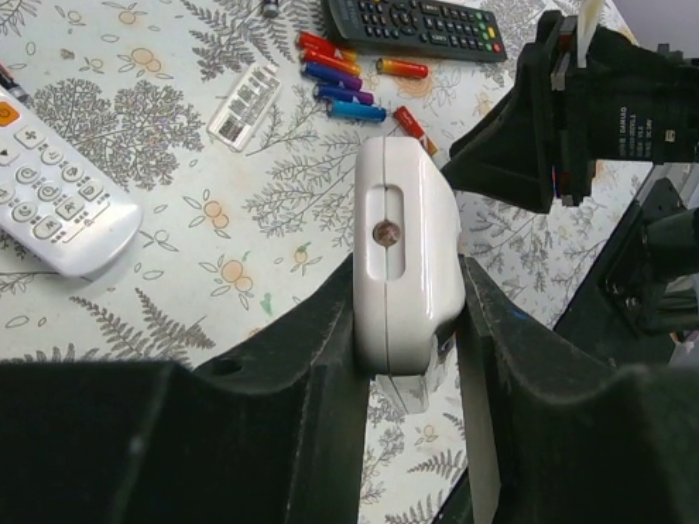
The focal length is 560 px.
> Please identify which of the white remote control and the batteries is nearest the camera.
white remote control
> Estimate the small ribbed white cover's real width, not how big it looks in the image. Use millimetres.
23
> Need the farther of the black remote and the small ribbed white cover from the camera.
black remote
